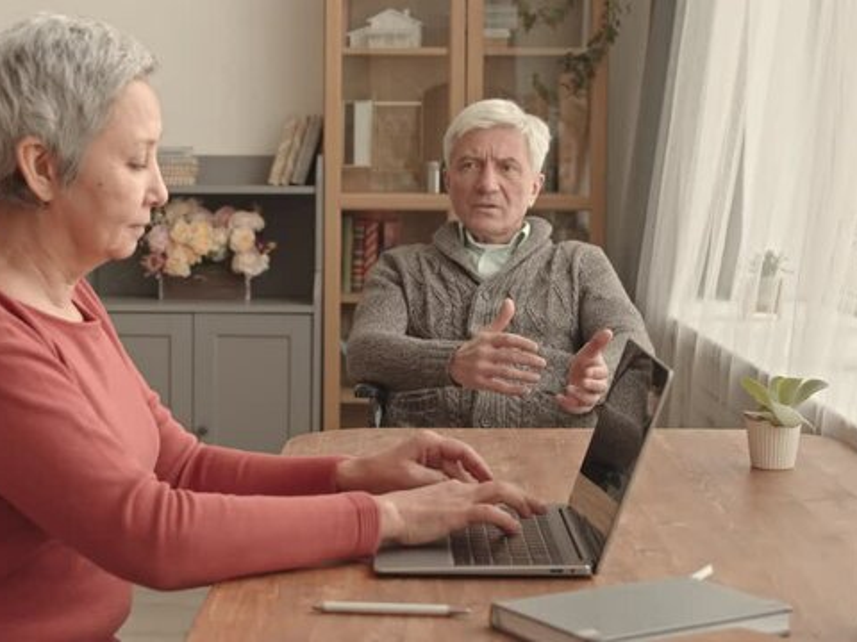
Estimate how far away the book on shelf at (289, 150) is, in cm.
492.2
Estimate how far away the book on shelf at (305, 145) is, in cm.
491.8
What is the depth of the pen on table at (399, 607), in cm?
164.4
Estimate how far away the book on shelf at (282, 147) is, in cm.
493.4
